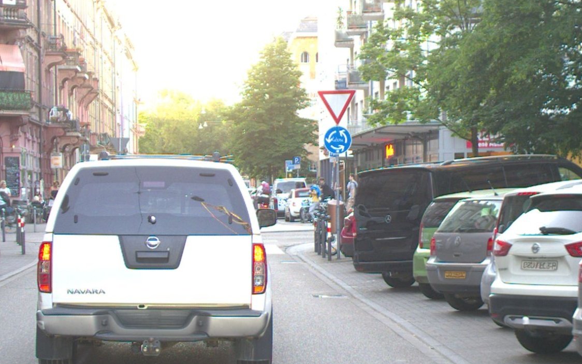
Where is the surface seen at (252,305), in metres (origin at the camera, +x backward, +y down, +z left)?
(-13.08, 0.91, 0.28)

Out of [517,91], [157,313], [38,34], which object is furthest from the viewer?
[38,34]

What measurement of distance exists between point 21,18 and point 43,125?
5672mm

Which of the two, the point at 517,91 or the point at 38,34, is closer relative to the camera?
the point at 517,91

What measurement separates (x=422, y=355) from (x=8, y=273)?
49.9ft

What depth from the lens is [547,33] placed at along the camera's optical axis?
35.6 metres

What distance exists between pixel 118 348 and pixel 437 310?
9216mm

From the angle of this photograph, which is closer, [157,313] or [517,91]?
[157,313]

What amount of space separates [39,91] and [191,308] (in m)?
59.6

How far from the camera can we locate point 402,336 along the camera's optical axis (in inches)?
741

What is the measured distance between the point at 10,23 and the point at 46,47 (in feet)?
25.4

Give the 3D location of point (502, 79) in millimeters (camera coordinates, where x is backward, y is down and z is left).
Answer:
(-36883, -2116, -4384)

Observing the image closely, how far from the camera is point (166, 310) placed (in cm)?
1309

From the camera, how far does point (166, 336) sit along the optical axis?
42.6ft

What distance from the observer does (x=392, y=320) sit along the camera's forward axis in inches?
825

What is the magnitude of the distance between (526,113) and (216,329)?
78.8 feet

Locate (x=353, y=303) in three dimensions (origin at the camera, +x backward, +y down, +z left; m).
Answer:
(-24.67, 1.67, -0.87)

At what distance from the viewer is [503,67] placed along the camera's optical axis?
117ft

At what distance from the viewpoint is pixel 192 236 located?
13.1 m

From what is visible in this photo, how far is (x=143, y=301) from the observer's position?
42.7 feet

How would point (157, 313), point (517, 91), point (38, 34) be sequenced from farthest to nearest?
point (38, 34) → point (517, 91) → point (157, 313)

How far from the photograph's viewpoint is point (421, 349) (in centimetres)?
1743
